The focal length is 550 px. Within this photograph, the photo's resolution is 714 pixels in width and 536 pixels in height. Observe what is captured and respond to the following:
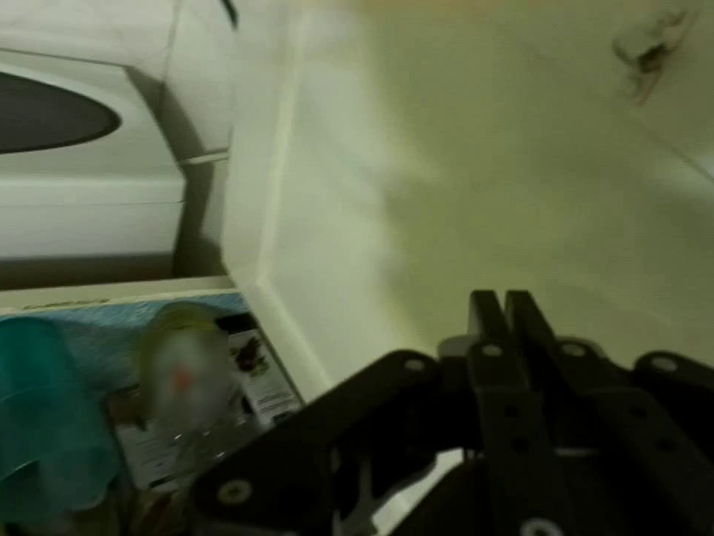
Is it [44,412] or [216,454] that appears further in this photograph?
[216,454]

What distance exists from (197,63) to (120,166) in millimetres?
217

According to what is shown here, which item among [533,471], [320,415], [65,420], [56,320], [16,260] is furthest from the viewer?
[16,260]

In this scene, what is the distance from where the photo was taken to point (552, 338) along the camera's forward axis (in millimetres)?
132

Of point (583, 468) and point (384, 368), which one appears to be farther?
point (384, 368)

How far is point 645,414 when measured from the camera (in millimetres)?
92

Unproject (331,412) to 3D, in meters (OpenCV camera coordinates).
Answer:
(-0.005, 0.027, 0.104)

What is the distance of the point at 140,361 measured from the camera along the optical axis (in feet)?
1.810

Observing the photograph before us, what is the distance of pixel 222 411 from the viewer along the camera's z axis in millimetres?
525

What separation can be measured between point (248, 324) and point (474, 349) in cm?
50.6

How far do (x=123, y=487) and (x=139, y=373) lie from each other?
109 millimetres

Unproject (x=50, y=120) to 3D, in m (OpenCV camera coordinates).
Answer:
(-0.313, -0.151, 0.587)

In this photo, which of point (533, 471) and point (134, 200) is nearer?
point (533, 471)

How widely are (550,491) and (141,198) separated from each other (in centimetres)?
56.7

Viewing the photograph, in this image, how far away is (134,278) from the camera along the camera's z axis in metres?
0.638

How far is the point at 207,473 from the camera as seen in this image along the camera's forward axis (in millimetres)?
91

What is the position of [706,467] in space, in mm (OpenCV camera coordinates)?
(52, 30, 77)

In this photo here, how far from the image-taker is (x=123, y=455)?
0.552 m

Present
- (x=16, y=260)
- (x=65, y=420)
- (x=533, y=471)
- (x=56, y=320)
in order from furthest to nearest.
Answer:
1. (x=16, y=260)
2. (x=56, y=320)
3. (x=65, y=420)
4. (x=533, y=471)

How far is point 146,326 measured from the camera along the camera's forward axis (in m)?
0.556

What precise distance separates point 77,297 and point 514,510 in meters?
0.503

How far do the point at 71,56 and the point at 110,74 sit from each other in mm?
48

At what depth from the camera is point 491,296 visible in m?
0.158
